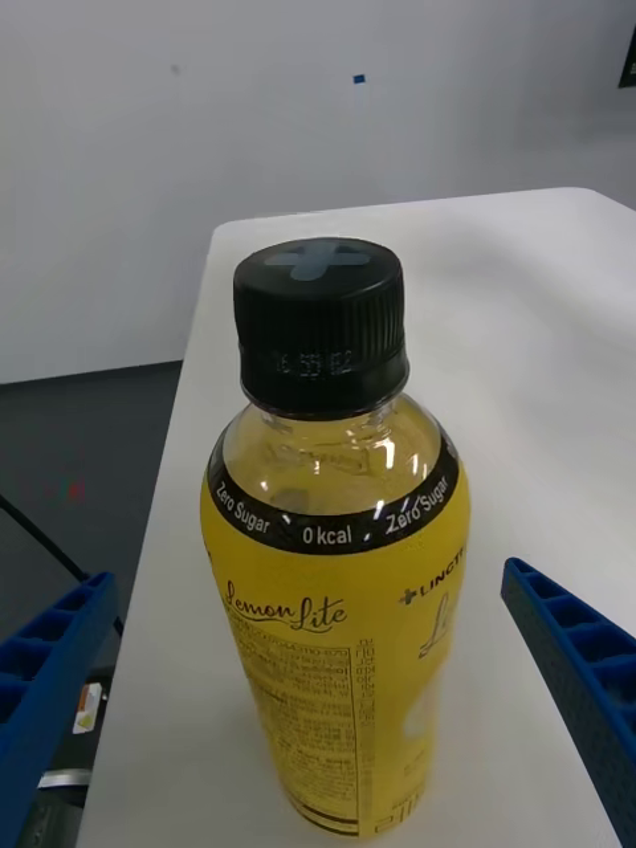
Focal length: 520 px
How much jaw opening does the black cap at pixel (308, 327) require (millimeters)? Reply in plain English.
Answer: About 28 mm, judging by the image.
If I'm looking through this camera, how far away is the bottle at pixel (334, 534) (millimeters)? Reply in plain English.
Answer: 94 mm, roughly.
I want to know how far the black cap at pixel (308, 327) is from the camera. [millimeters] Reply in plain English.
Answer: The depth is 82 mm.
